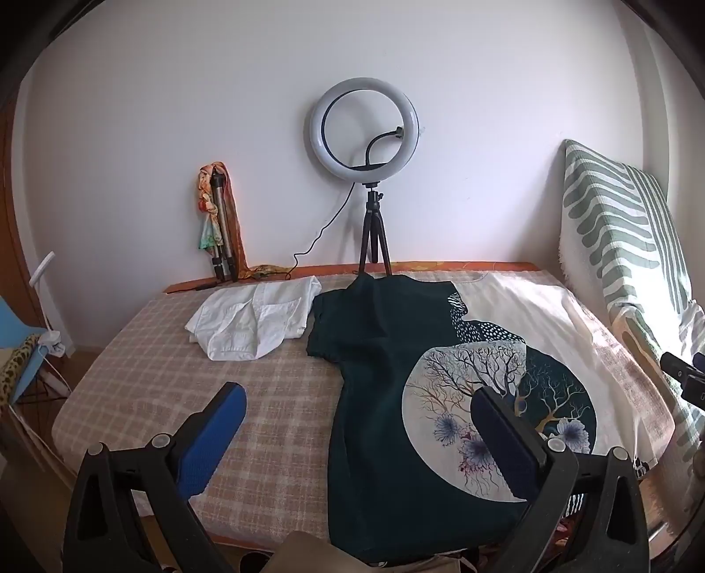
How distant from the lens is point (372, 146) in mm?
594

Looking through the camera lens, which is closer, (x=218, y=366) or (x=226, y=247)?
(x=218, y=366)

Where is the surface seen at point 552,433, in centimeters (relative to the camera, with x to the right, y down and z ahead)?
(25.5, 16.7, 25.2)

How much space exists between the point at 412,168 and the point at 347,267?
0.324 metres

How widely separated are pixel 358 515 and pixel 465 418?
176 millimetres

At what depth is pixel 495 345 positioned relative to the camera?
1.315 ft

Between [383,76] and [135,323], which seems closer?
[383,76]

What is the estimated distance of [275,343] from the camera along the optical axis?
44.2 cm

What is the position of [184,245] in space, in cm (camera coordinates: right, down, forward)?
(-55.1, -18.8, 74.2)

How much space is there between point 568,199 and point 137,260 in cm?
143.7

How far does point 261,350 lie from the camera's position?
42.9cm

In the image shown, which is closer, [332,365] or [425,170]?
[332,365]

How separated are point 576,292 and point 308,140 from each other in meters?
0.823

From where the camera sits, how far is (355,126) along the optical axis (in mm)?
577

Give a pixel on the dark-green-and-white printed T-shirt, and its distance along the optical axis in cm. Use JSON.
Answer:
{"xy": [379, 397], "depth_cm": 33.2}

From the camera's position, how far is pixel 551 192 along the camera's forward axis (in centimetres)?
62.1

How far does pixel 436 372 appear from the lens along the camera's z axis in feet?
1.216

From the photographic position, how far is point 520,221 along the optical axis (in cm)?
68.0
